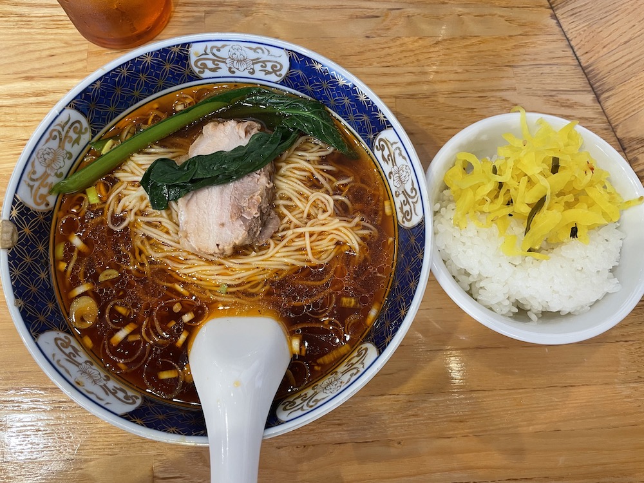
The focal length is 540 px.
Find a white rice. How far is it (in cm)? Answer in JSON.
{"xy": [527, 274], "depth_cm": 26.7}
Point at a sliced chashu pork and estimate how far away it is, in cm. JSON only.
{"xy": [227, 200], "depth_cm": 26.2}
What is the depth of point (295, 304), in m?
0.277
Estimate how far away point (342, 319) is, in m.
0.273
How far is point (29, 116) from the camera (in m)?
0.298
